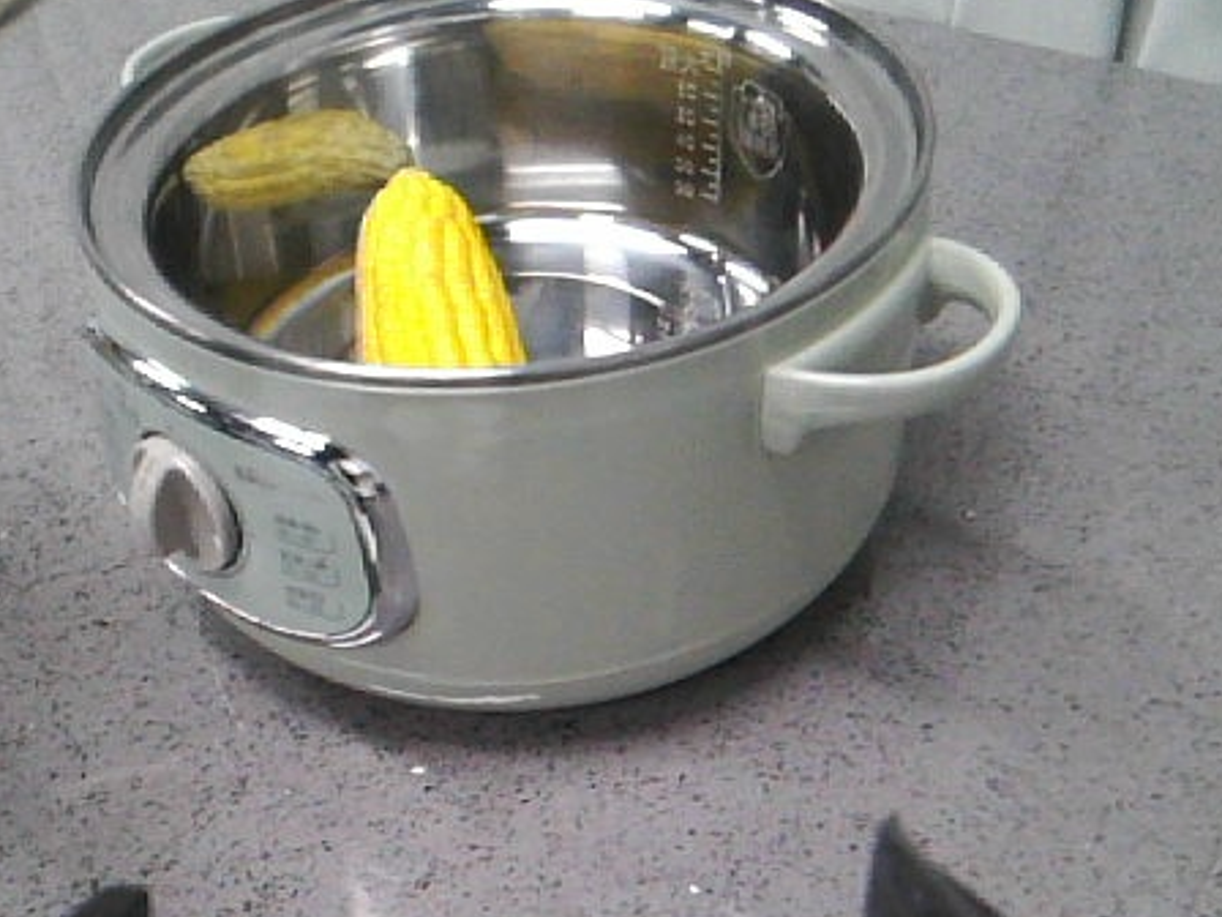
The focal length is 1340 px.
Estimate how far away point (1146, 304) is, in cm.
52.4
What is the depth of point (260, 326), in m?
0.455
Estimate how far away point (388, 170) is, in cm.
47.2
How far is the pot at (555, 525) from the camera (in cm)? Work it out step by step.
Physical span ≈ 23.2 cm
Opposite edges: (91, 346), (1010, 346)
Span in pixels = 1010 - 91 = 919 px
Distance from the camera = focal length × physical span / span in pixels = 1340 × 23.2 / 919 = 33.8 cm
